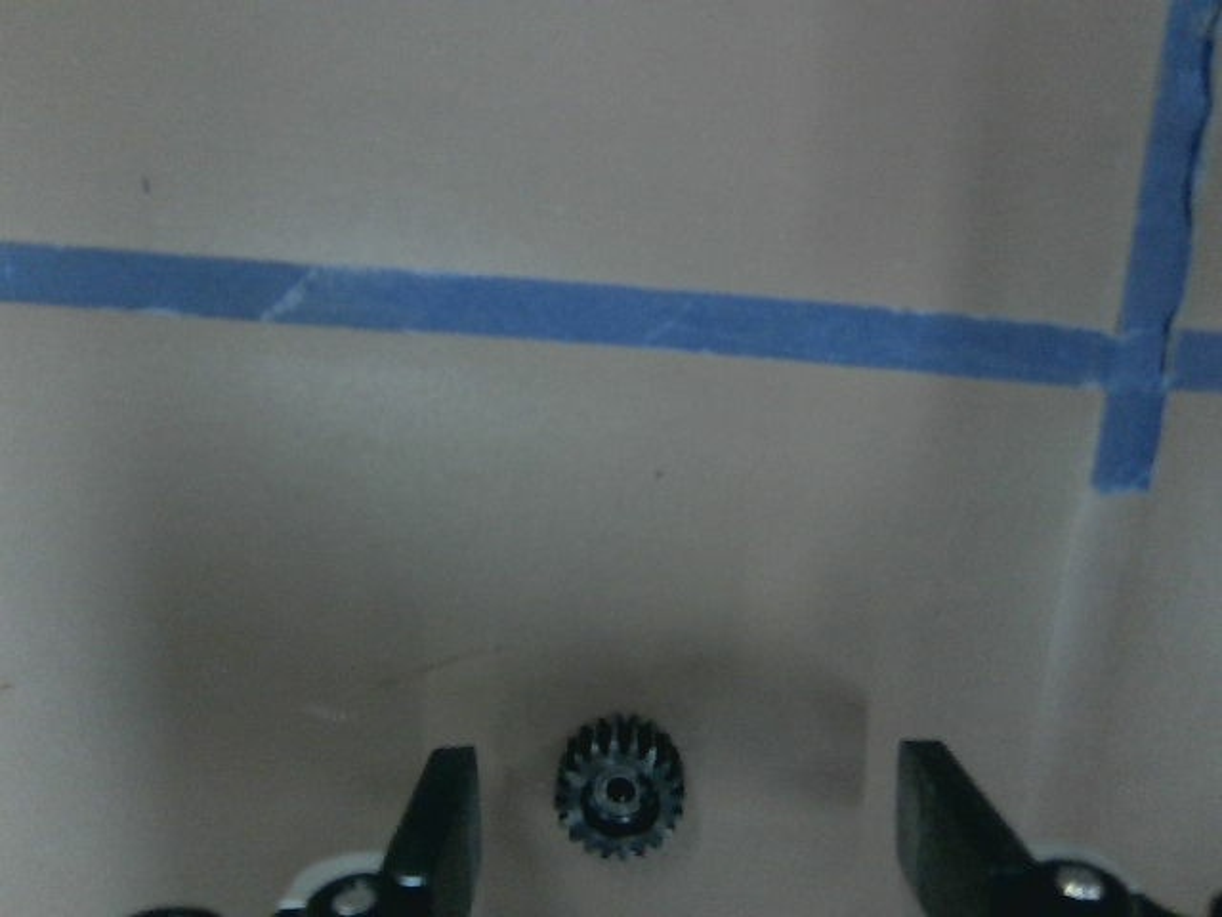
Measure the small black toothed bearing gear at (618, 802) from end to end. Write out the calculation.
Actual size ≈ 2.4 cm
Edges: (613, 853), (628, 717)
Size in the image = √((628 - 613)² + (853 - 717)²) = 137 px
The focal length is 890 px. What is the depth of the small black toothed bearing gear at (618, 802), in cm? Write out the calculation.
Depth = focal length · actual size / size in the image = 890 · 2.4 / 137 = 15.6 cm
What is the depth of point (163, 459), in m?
0.151
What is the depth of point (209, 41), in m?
0.141
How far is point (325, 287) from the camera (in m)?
0.146
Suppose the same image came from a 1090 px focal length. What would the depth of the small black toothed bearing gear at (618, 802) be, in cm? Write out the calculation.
Depth = focal length · actual size / size in the image = 1090 · 2.4 / 137 = 19.1 cm
